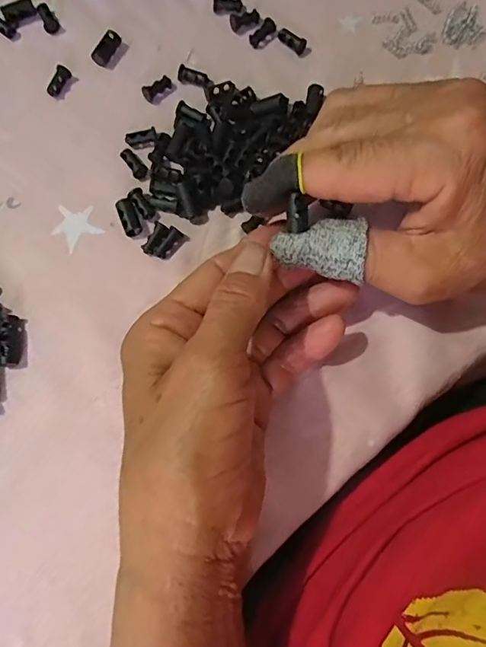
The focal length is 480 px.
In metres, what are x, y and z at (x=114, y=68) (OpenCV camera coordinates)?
(-0.072, -0.144, 0.273)

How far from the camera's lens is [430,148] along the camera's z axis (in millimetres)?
168

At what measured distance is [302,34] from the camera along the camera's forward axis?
10.93 inches

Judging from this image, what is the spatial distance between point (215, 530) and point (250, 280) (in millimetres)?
91

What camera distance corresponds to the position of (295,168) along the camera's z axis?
7.56 inches

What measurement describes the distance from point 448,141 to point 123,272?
0.158 meters

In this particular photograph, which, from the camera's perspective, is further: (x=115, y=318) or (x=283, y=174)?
(x=115, y=318)

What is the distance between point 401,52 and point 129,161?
0.165 meters

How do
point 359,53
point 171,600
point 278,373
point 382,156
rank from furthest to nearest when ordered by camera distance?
point 359,53 → point 278,373 → point 382,156 → point 171,600

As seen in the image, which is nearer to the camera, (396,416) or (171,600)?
(171,600)

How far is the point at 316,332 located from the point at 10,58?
23.1 cm

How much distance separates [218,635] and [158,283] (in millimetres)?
153

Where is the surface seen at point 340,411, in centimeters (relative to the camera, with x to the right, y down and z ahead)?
(4.6, 4.2, 22.8)

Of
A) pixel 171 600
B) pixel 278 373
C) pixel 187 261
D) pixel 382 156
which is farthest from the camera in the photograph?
pixel 187 261

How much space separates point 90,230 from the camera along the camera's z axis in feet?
0.822

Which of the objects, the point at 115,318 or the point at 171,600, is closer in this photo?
the point at 171,600

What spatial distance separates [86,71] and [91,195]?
0.076 m

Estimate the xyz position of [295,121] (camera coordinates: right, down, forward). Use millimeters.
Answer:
(28, -108, 259)

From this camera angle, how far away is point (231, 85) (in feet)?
0.873

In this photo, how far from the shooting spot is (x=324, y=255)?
0.199m

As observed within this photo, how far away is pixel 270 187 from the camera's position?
0.199 meters

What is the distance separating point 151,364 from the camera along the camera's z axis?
0.593ft

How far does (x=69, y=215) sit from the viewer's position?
0.253 meters
